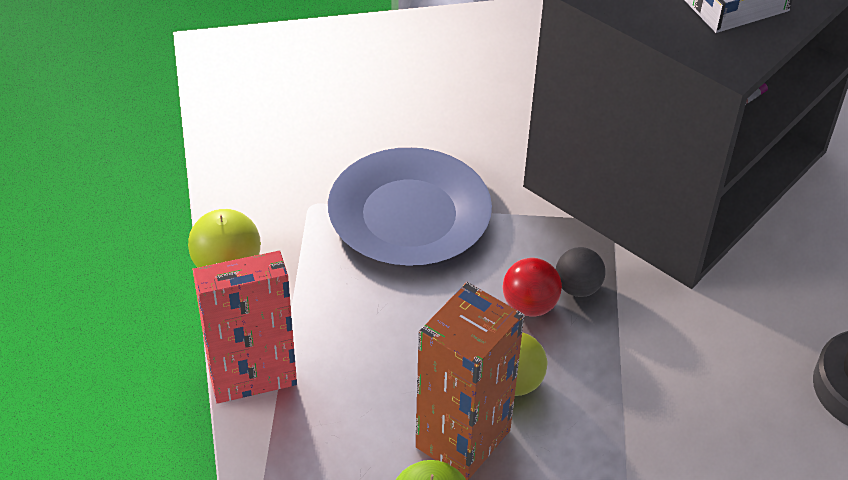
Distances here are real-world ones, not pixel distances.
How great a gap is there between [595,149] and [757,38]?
23.0cm

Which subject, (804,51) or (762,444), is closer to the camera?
(762,444)

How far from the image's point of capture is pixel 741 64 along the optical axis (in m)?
1.365

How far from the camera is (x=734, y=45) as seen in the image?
138.5cm

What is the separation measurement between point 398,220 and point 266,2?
70.39 inches

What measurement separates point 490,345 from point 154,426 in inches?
52.14

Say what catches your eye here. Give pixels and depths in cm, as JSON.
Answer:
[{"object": "plate", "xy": [409, 206], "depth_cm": 162.7}]

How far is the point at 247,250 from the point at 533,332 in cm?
33.7

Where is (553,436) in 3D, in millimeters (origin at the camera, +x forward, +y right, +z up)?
(1408, 137, -208)

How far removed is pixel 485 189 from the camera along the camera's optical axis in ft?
5.343

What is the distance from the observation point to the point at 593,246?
5.229 ft

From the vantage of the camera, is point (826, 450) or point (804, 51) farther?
point (804, 51)

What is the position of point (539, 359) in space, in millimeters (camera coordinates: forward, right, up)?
(1409, 122, -127)

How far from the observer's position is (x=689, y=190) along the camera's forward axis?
1.460 metres

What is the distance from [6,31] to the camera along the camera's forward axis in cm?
317.3

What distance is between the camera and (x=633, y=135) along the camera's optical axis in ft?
4.829

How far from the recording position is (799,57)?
159.8 cm

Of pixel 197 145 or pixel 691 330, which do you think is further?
pixel 197 145
